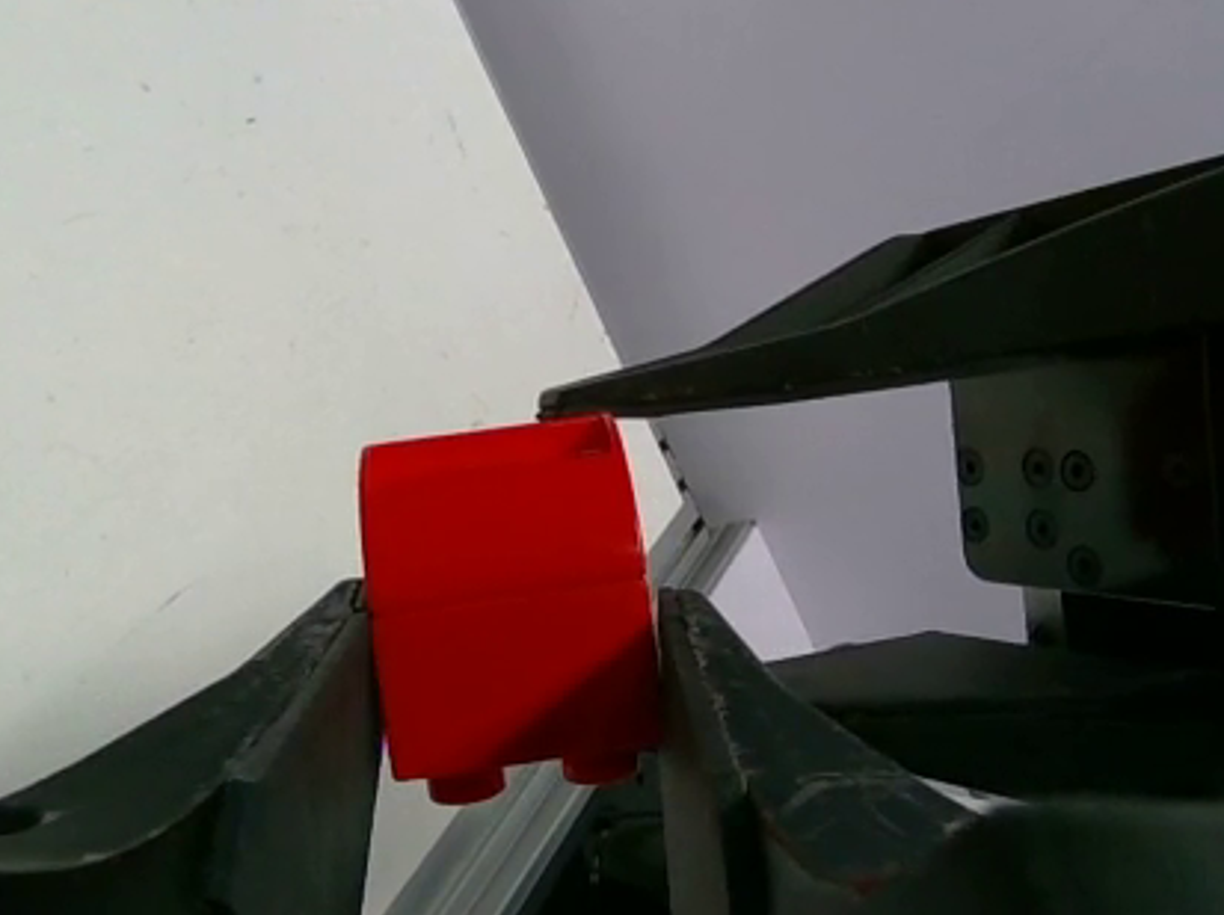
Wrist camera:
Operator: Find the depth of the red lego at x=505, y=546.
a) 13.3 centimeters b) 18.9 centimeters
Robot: a)
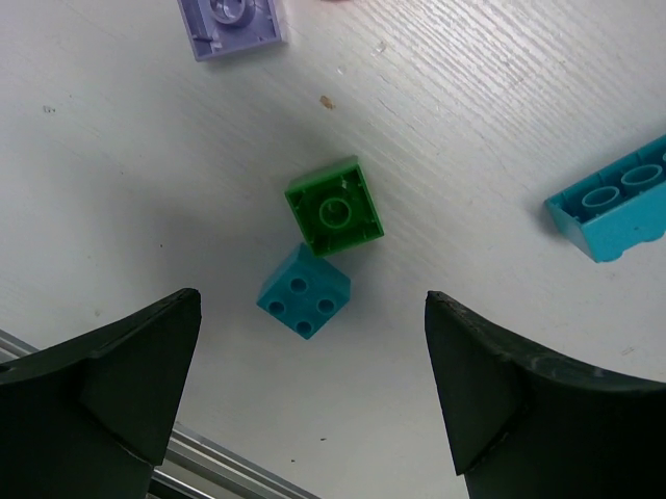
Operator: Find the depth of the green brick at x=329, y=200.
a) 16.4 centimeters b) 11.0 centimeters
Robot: a)
